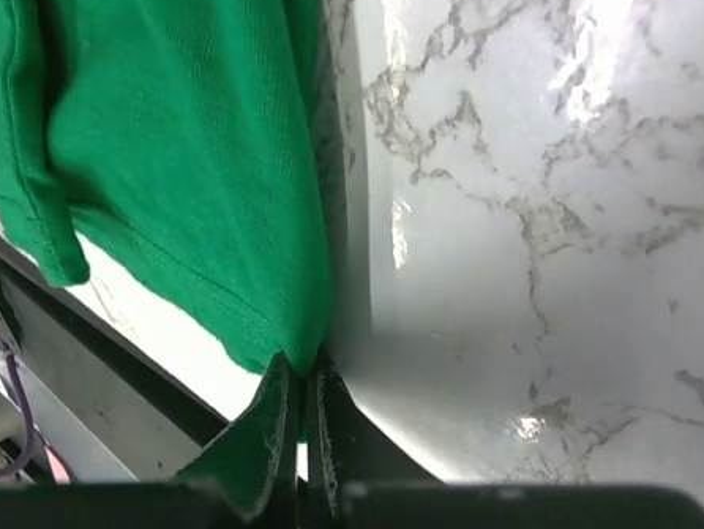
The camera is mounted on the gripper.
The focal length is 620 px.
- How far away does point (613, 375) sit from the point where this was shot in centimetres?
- around 9 centimeters
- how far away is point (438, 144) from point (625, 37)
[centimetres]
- around 3 centimeters
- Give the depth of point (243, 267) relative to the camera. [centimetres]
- around 13 centimeters
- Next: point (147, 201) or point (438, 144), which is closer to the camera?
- point (438, 144)
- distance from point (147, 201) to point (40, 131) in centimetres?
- around 4 centimeters
